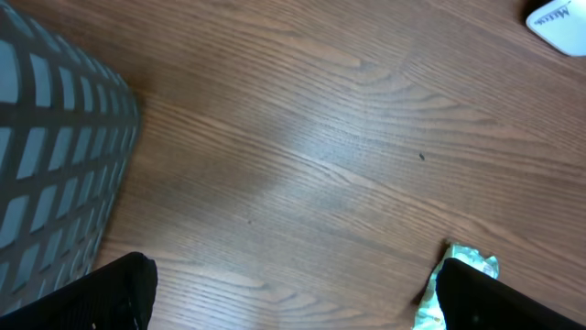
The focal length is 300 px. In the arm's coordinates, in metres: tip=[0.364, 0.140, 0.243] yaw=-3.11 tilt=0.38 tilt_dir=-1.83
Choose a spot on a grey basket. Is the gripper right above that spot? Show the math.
Grey basket: pixel (70, 118)
Going straight down, the gripper lands at: (269, 174)
Offset right in the picture ≈ -0.114 m
Offset up in the picture ≈ 0.052 m
Picture right, in the arm's axes = (cos(yaw), sin(yaw)) = (cos(-3.11), sin(-3.11)) = (-1.000, -0.032)
Picture up, in the arm's axes = (-sin(yaw), cos(yaw)) = (0.032, -1.000)
Move = offset right × picture right + offset up × picture up = -0.114 × (-1.000, -0.032) + 0.052 × (0.032, -1.000) = (0.116, -0.048) m
Goal = tip + move = (0.364, 0.140) + (0.116, -0.048) = (0.480, 0.092) m
Distance to move = √(0.116² + (-0.048)²) = 0.126 m
Lined up (within 0.02 m)? 0.126 ≥ 0.02, so no
